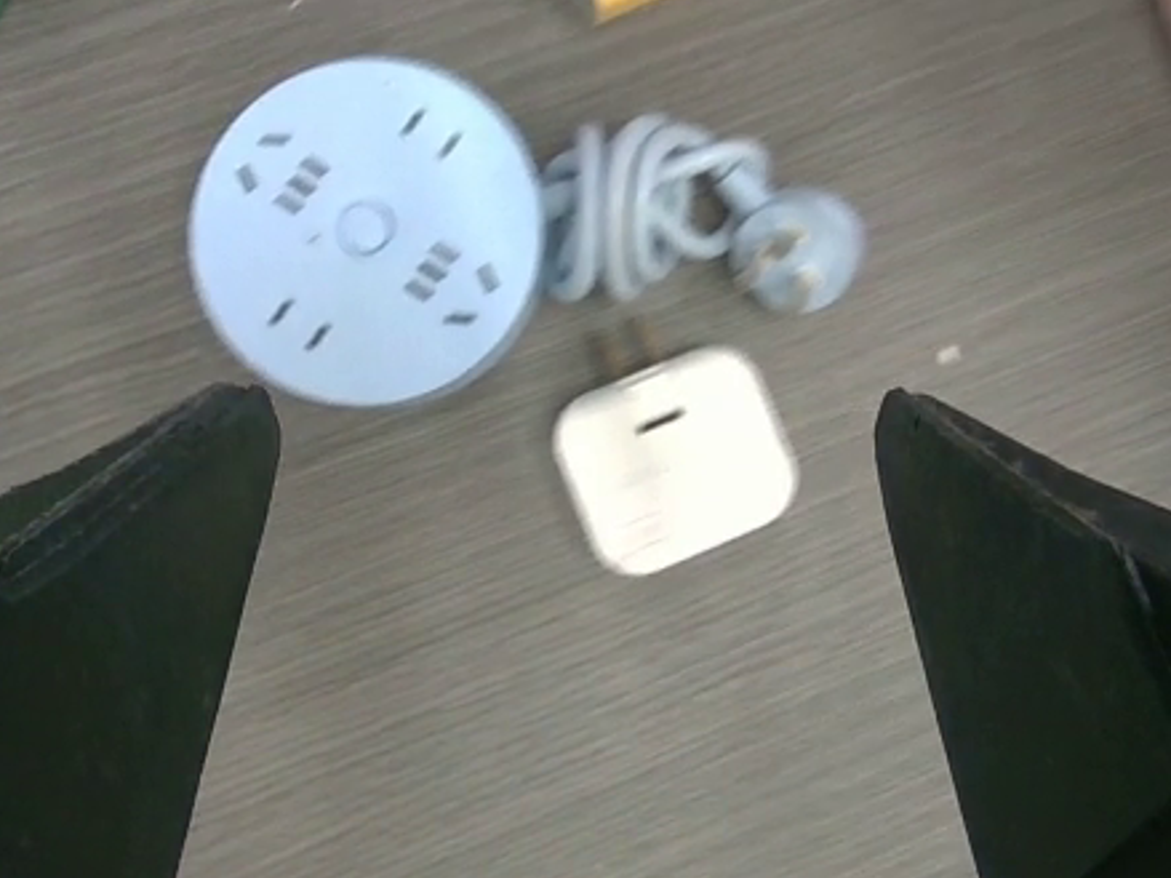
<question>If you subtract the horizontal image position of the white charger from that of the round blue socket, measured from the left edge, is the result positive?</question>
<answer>No</answer>
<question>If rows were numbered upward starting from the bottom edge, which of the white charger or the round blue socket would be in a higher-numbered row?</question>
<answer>The round blue socket</answer>
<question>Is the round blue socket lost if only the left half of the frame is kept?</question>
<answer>No</answer>
